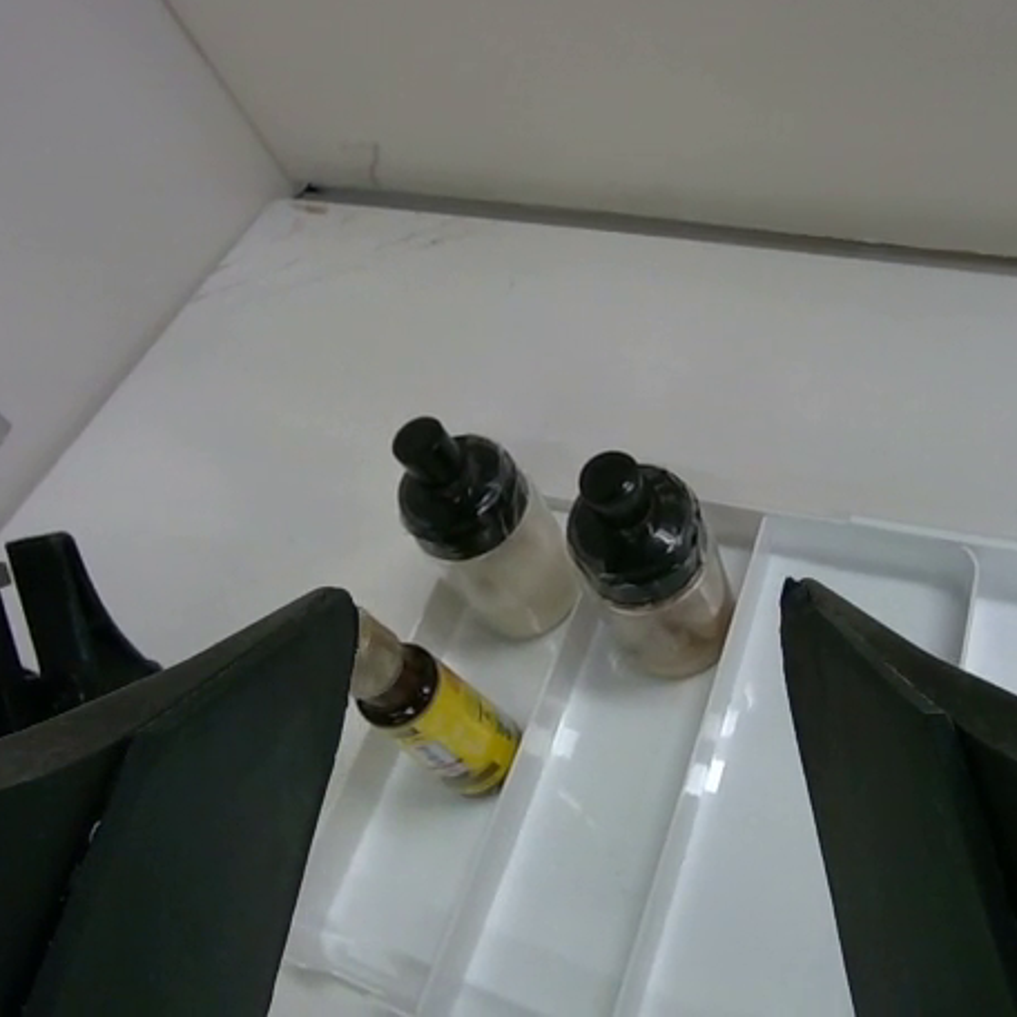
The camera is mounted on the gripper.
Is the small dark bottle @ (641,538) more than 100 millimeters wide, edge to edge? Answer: no
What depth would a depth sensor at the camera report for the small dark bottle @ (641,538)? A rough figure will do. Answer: Relative to the camera, the small dark bottle @ (641,538) sits at a depth of 355 millimeters.
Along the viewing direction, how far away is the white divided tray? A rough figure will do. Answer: Relative to the camera, the white divided tray sits at a depth of 394 millimeters.
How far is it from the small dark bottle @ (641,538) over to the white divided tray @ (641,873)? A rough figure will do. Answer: From the small dark bottle @ (641,538) to the white divided tray @ (641,873) it is 157 millimeters.
